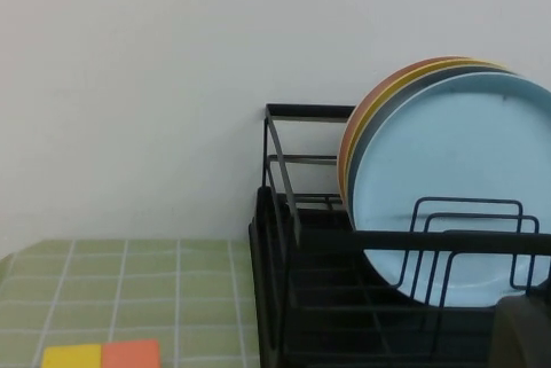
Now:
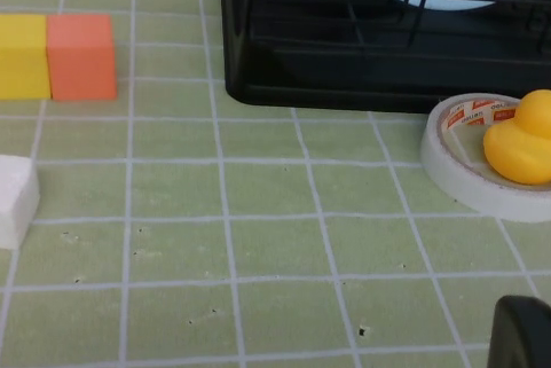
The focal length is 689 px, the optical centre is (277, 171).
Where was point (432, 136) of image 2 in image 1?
out of view
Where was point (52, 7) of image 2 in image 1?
[104, 328]
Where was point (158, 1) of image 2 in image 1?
[199, 314]
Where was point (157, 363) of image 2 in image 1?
out of view
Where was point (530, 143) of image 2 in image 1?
out of view
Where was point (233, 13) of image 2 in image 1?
[267, 325]
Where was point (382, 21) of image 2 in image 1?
[405, 326]
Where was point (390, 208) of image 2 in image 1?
out of view
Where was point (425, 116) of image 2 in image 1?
out of view
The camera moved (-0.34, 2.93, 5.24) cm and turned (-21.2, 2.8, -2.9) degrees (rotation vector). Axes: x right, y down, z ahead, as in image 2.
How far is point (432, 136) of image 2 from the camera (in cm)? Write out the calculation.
In image 1: out of view, so can't triangulate
Depth by eye: about 41.9 cm
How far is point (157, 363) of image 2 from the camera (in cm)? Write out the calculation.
In image 1: out of view, so can't triangulate
Depth by eye: about 29.7 cm
